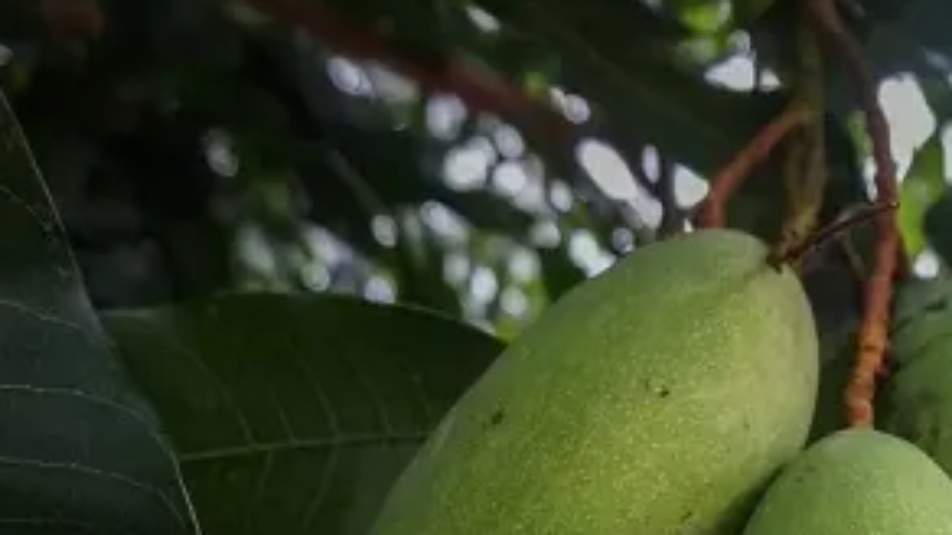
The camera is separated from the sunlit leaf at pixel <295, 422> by 66.1 cm.
